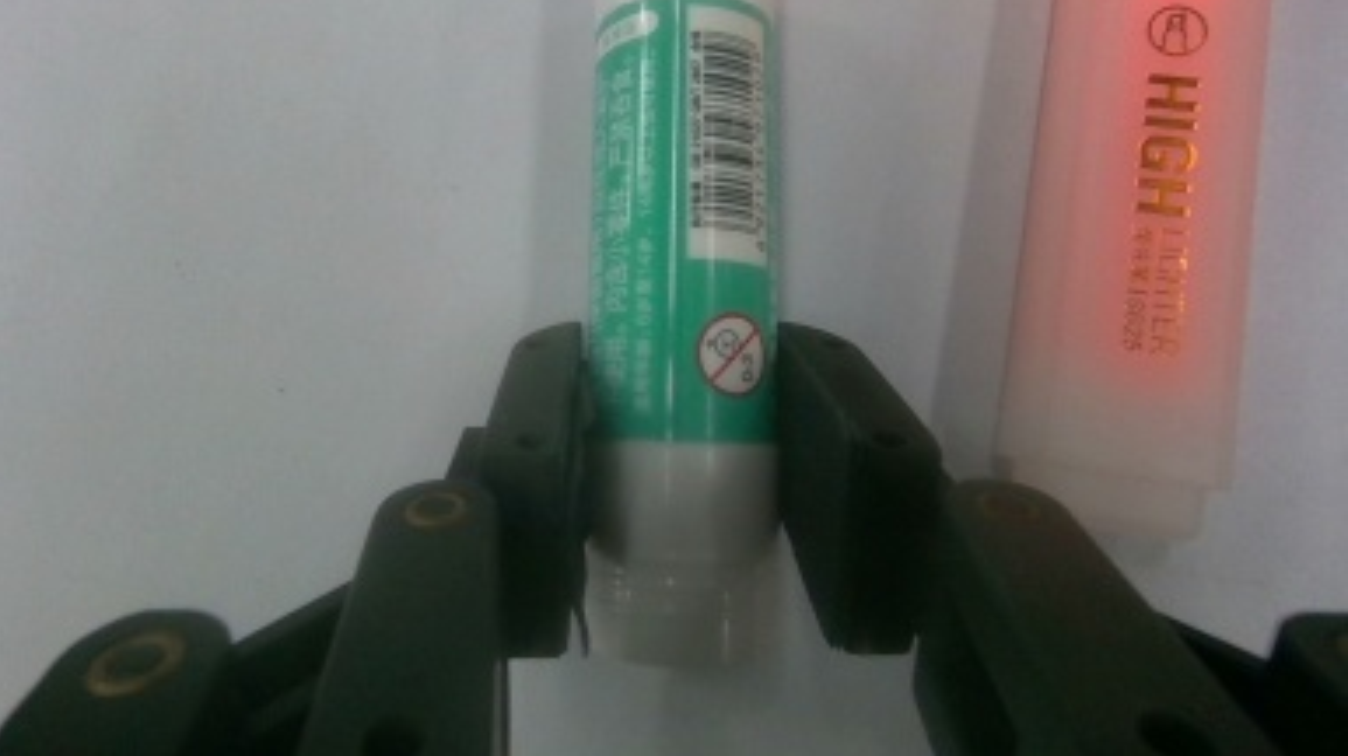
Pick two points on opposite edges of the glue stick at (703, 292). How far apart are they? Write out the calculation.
Actual size: about 2.1 cm
Opposite edges: (593, 292), (772, 292)
Apparent size = 772 - 593 = 179 px
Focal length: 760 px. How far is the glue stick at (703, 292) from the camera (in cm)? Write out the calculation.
Distance = focal length * actual size / apparent size = 760 * 2.1 / 179 = 8.9 cm
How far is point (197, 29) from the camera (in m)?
0.132
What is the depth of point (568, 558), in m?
0.076
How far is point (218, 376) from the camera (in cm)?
12.5
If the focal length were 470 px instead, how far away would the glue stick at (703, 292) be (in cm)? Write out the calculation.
Distance = focal length * actual size / apparent size = 470 * 2.1 / 179 = 5.5 cm
